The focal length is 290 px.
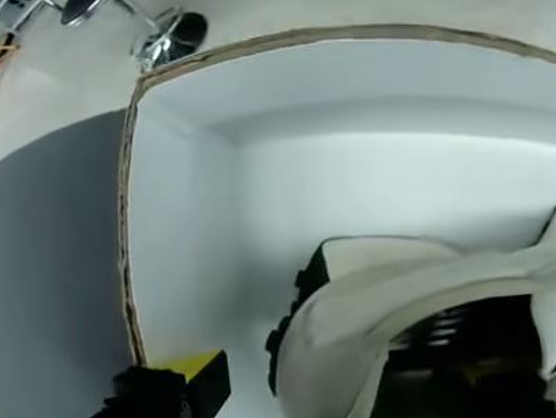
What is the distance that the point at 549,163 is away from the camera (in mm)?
133

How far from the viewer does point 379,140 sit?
0.162 m

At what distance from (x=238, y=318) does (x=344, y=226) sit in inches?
3.34

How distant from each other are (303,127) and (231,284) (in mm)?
97

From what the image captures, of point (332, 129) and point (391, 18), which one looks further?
point (391, 18)

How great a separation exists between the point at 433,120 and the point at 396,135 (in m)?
0.026

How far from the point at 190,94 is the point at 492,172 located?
0.173 meters

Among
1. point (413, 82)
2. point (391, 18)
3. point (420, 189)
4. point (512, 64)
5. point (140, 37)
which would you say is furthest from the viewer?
point (140, 37)

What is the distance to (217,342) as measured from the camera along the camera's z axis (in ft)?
0.458

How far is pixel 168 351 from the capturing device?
3.80 inches

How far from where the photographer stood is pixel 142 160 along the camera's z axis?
96mm

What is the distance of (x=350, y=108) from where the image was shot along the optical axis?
0.425ft

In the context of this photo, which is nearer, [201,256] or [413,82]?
[413,82]

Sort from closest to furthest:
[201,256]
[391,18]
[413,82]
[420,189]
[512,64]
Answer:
[512,64] → [413,82] → [201,256] → [420,189] → [391,18]

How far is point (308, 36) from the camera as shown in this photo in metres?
0.077

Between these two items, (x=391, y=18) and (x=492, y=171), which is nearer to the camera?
(x=492, y=171)

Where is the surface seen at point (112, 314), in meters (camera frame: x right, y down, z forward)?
(-0.147, 0.083, 0.207)

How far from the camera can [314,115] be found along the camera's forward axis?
0.140 meters

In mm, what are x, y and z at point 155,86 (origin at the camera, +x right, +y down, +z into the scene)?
(-45, -44, 90)

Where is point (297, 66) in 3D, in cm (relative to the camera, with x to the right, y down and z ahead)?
(0.5, -4.9, 9.1)

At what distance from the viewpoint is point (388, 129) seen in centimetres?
15.6

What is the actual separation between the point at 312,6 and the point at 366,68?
1220 mm
